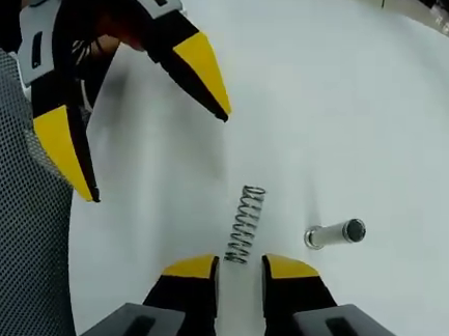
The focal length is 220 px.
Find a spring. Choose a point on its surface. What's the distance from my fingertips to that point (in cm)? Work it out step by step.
Where the fingertips would meet: pixel (238, 263), depth ≈ 12.5 cm
Spring: pixel (252, 198), depth ≈ 15.2 cm
Ahead = object depth − fingertip depth = 15.2 − 12.5 = 2.7 cm
Right of the fingertips ≈ 1.0 cm
Down from the fingertips ≈ -3.7 cm
Distance = √(ahead² + right² + down²) = √(2.7² + 1.0² + (-3.7)²) = 4.7 cm
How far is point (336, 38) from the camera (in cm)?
22.8
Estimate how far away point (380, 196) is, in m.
0.149
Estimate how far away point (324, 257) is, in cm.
13.4
